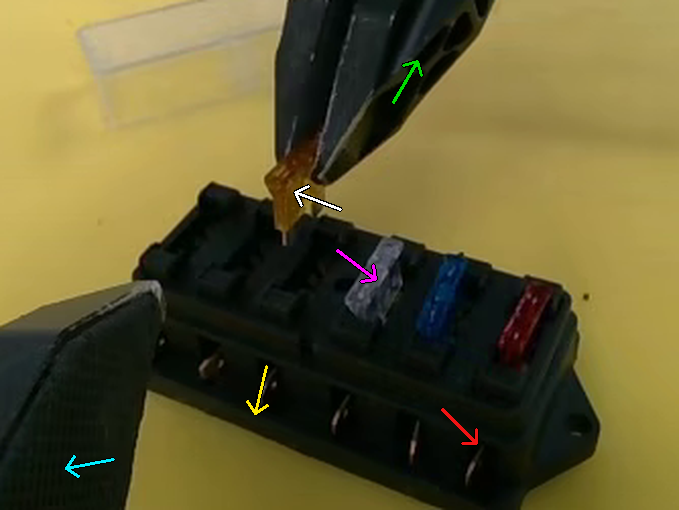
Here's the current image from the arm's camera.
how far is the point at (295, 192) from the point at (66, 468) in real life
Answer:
Measured in 3D, the distance from the point at (66, 468) to the point at (295, 192) is 8.3 cm.
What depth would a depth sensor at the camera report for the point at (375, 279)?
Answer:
The picture puts the point at (375, 279) at a depth of 16.3 cm.
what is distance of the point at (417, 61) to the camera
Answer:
The depth at the point at (417, 61) is 14.0 cm.
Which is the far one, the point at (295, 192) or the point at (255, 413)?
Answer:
Comparing the point at (255, 413) and the point at (295, 192), the more distant object is the point at (255, 413).
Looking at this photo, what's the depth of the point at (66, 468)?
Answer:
The range from the camera to the point at (66, 468) is 7.3 cm.
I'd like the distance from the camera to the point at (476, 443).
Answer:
The point at (476, 443) sits 15.2 cm from the camera.
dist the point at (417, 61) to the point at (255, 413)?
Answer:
Straight-line distance, the point at (417, 61) to the point at (255, 413): 8.3 cm.
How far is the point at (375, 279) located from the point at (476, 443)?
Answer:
The point at (375, 279) and the point at (476, 443) sit about 3.8 cm from each other.
